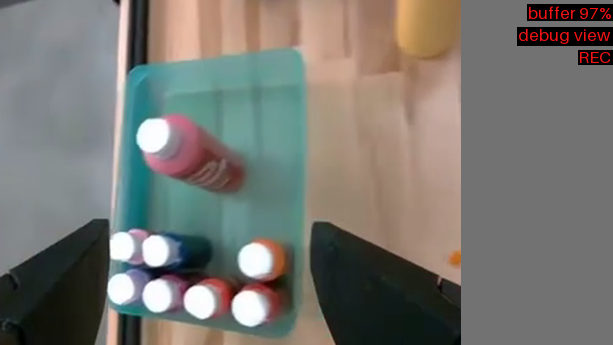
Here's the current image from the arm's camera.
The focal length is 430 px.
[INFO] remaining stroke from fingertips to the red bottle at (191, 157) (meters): 0.22
